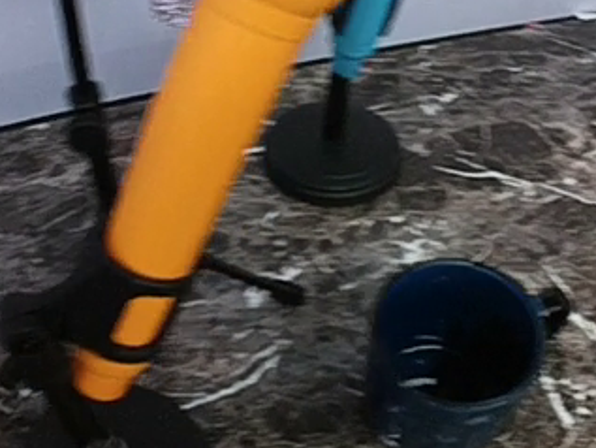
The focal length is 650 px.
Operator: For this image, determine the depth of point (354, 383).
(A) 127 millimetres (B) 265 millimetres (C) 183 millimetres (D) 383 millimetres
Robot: D
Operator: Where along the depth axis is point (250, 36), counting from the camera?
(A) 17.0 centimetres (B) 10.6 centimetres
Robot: A
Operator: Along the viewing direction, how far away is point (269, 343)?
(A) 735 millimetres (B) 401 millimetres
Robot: B
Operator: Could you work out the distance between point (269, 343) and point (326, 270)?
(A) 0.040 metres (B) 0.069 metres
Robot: B
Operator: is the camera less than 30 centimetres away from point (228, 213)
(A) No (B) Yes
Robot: A
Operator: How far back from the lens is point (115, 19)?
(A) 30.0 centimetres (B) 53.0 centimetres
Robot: B
